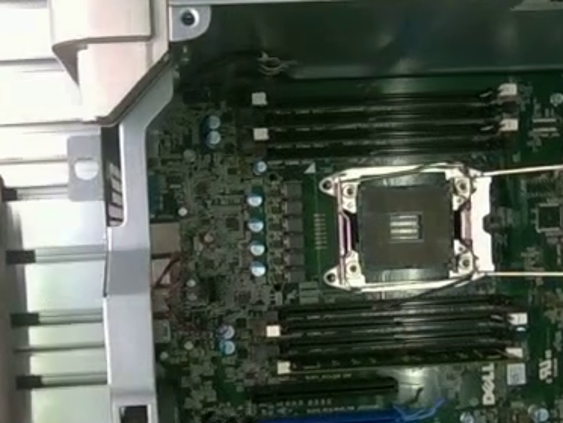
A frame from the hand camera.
How much distance separates the camera from point x=47, y=77?
It's 0.362 meters away.

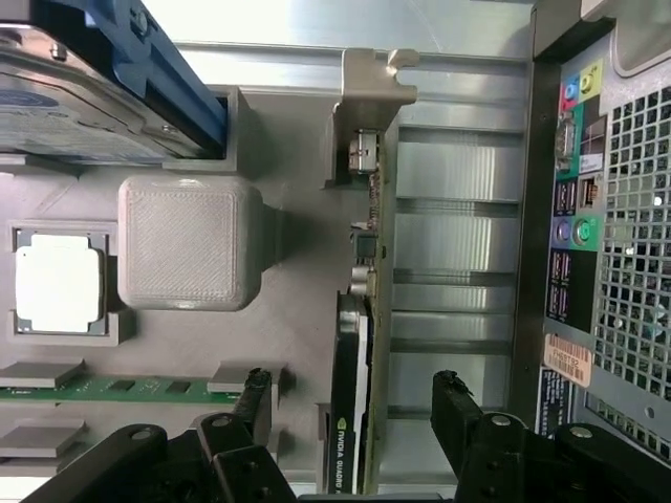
How much distance separates the camera from point x=36, y=351?
It's 0.222 meters away.

